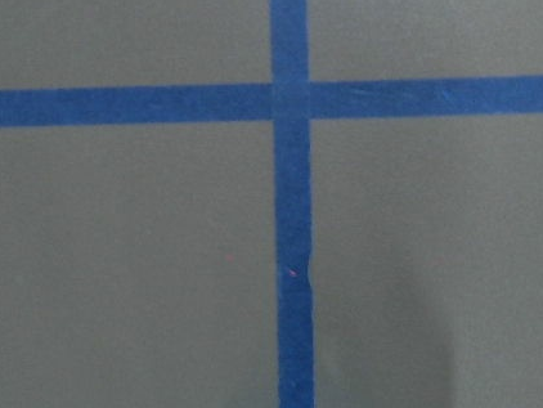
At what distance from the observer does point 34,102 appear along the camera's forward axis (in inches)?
6.36

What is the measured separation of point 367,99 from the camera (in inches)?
6.48

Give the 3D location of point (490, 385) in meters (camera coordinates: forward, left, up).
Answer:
(0.168, -0.061, -0.051)

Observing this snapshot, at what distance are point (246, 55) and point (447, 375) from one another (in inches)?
4.12

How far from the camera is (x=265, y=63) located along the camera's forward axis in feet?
0.54

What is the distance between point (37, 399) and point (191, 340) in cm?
4.7

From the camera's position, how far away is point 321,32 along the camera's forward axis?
0.16m

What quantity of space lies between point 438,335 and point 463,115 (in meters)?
0.06

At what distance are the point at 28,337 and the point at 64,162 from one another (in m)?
0.05

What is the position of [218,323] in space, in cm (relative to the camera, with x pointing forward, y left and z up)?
(16.5, 1.5, -3.4)

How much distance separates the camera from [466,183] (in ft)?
0.55

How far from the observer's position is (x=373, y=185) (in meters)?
0.17

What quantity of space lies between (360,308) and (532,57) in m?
0.08

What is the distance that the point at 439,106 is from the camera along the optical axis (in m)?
0.17

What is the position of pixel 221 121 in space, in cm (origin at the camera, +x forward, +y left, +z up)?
(16.3, 1.4, 2.3)

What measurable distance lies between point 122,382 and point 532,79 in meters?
0.14

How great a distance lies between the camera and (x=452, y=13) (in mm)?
165

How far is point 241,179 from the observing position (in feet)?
0.54
